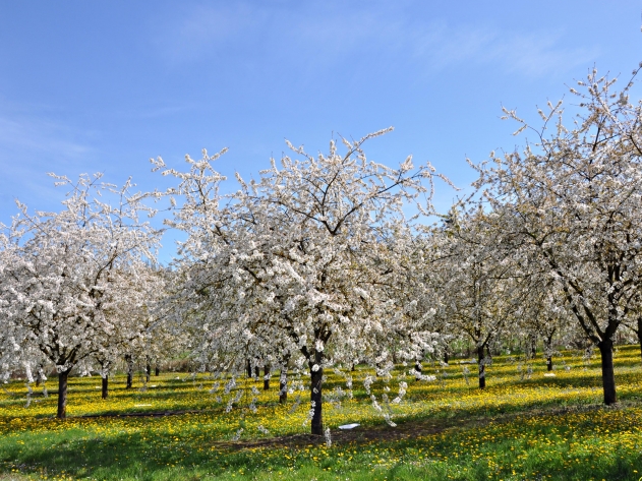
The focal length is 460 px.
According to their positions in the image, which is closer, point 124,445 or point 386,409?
point 124,445

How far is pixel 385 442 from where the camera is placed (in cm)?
1317

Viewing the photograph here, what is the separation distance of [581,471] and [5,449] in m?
16.6

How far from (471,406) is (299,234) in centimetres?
1126

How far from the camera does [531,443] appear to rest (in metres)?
11.2

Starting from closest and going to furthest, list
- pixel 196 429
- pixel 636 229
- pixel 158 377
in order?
pixel 636 229 < pixel 196 429 < pixel 158 377

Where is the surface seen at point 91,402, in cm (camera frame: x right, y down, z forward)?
(-1424, 1003, 2843)

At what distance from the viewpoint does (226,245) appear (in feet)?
43.7

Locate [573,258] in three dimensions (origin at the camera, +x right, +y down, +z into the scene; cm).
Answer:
(791, 58, 1423)

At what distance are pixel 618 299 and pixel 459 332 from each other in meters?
12.5

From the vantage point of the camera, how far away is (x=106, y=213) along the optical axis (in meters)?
22.3

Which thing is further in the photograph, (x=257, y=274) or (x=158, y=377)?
(x=158, y=377)

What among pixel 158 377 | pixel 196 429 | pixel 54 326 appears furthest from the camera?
pixel 158 377

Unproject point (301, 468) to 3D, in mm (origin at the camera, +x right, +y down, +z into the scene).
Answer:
(-458, 5393, 10788)

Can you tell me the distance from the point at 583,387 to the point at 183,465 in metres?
19.8

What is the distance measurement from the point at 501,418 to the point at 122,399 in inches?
963

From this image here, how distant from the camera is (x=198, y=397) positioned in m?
28.9

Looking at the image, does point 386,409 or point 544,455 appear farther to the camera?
point 386,409

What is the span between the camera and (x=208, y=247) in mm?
13580

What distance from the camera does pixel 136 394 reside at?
1283 inches

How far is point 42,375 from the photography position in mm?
17979

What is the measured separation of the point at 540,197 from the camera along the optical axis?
586 inches

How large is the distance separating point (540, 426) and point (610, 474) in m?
4.17
